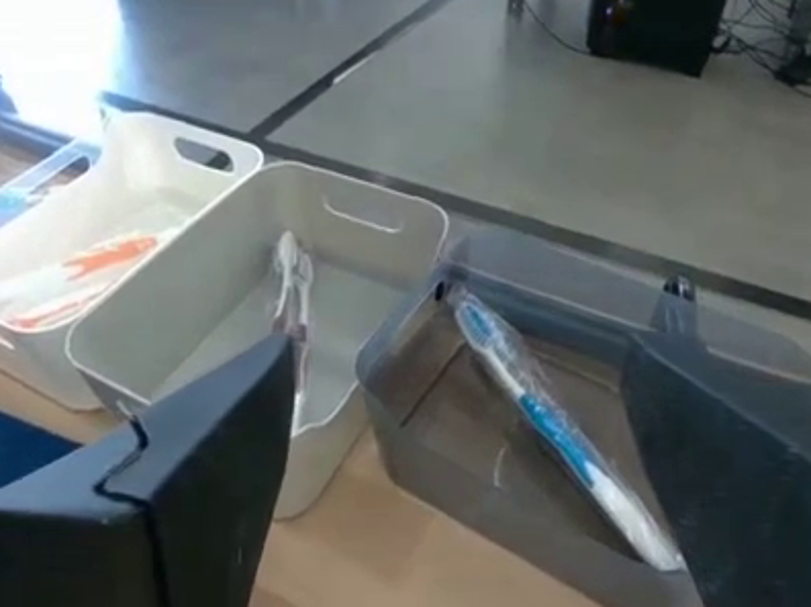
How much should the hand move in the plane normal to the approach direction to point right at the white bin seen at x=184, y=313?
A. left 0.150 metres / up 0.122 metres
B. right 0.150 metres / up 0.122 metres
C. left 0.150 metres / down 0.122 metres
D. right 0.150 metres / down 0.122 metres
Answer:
C
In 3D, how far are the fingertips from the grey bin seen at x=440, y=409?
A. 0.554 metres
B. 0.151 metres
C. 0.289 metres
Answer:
C
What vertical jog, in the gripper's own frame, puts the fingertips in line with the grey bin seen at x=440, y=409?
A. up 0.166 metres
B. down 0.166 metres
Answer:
B
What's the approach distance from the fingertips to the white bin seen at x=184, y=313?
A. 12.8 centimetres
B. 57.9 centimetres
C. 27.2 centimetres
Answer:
C
